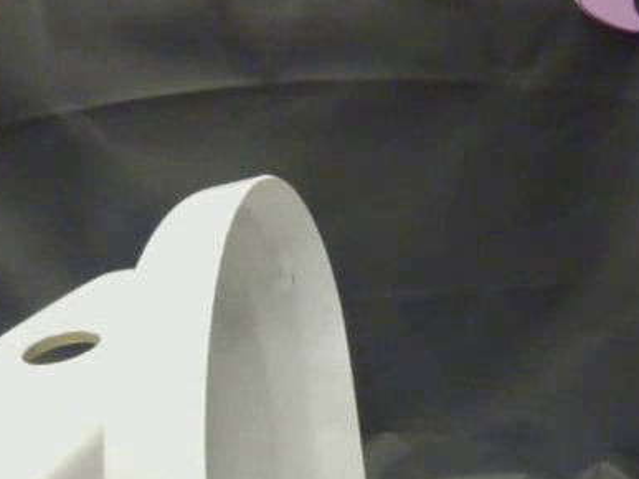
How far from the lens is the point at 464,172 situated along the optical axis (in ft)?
2.756

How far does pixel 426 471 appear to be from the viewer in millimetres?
1025

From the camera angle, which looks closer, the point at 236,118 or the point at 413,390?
the point at 236,118

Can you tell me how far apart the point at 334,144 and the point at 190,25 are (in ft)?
1.026

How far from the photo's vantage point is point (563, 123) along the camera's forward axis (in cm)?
80.0

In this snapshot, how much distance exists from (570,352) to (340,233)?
1.698ft

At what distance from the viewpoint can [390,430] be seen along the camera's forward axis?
3.306 ft

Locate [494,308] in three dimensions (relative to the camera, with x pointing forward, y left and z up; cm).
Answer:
(92.0, -31.8, -12.6)

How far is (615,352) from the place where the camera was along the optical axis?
907mm

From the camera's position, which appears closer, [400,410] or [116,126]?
[116,126]

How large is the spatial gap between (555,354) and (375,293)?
38.6 centimetres

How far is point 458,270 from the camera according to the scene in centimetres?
89.9

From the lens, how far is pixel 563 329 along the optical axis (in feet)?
3.022

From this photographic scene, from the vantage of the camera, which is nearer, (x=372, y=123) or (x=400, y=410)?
(x=372, y=123)

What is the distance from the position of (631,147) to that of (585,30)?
0.239 metres

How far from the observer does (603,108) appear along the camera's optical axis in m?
0.783

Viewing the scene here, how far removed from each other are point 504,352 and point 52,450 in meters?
0.910

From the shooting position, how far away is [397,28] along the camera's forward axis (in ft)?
2.473

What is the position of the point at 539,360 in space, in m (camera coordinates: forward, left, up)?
(0.942, -0.431, -0.240)

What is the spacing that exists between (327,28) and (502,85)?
0.282m

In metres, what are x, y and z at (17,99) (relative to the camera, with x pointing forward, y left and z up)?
(0.781, 0.490, 0.307)
